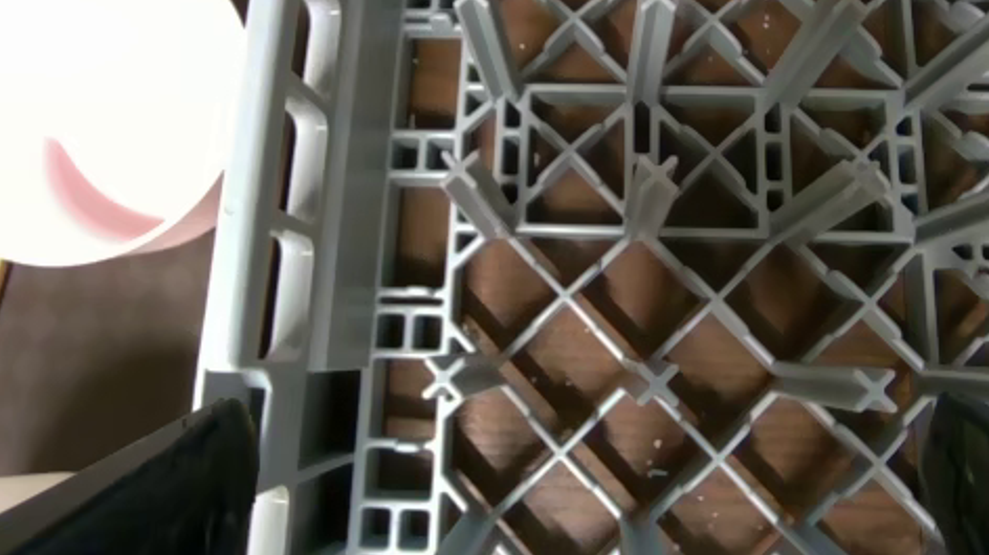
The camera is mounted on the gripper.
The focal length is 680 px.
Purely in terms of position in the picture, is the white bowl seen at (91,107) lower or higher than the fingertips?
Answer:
higher
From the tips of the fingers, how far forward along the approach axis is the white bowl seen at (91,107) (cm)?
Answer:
roughly 20 centimetres
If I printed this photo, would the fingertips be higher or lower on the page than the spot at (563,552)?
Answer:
higher
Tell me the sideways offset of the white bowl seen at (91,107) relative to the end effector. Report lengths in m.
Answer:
left 0.20 metres
